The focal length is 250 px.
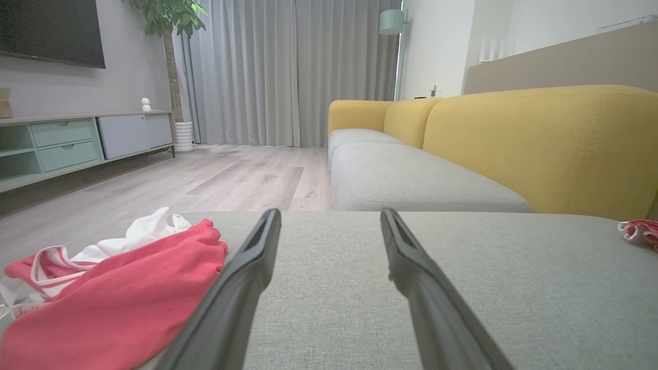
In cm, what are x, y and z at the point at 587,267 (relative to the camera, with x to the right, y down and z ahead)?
(35.8, 9.9, 33.0)

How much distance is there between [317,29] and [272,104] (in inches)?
45.81

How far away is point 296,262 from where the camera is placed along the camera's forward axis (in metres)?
0.332

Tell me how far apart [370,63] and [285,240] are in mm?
3682

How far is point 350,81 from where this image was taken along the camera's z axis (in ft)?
11.576

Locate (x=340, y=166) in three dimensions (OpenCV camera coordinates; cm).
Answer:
(5.5, -14.0, 119.0)

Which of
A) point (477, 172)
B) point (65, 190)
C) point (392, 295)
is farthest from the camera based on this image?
point (65, 190)

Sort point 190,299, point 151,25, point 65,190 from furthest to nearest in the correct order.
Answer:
point 151,25
point 65,190
point 190,299

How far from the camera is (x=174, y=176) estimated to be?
81.33 inches

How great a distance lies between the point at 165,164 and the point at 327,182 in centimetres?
165.6

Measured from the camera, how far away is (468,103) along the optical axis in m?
1.245

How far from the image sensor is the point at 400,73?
3.318 m

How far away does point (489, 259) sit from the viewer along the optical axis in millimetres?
342

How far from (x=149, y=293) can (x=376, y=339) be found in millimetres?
193

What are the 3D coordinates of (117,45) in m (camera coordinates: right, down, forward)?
(-2.005, -1.427, 2.272)

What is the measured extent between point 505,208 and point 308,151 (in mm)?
2877

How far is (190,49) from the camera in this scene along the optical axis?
10.981 feet

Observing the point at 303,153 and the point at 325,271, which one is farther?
the point at 303,153

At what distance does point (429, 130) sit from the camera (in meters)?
1.635

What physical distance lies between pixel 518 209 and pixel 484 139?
0.432 meters

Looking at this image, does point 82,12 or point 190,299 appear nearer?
point 190,299

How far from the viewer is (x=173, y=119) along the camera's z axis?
2692 millimetres

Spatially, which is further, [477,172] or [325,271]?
[477,172]
